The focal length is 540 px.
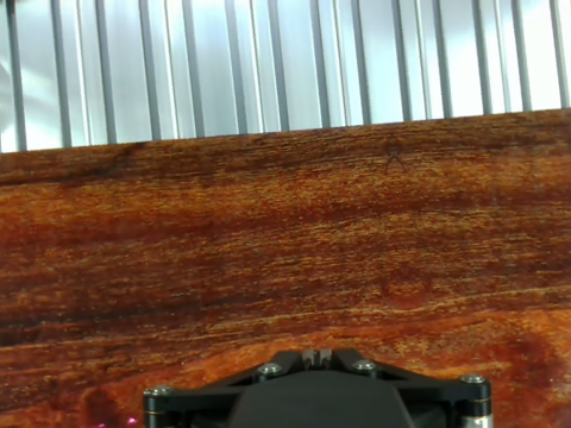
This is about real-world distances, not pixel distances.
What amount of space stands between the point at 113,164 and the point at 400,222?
27.6cm

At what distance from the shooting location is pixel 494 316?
51.4cm

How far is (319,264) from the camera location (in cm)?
51.3

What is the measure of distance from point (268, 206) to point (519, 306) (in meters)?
0.265

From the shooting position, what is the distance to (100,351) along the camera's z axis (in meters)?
0.505

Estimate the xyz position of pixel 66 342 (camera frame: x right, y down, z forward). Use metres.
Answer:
(-0.200, 0.118, 0.505)

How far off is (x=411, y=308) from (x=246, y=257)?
166mm

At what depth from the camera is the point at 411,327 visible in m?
0.512

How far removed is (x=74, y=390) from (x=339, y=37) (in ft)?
1.359

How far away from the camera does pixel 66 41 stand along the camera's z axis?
520 mm

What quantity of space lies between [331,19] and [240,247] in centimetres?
23.8

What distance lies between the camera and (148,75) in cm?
51.9

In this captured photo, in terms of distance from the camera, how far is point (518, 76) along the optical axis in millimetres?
526

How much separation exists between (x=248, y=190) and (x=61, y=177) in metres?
0.171

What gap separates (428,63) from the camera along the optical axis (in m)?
0.525

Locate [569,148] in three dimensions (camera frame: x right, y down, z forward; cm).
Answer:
(28.3, -6.6, 52.3)

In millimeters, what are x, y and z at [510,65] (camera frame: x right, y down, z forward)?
(225, -148, 526)

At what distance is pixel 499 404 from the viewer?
50.9cm
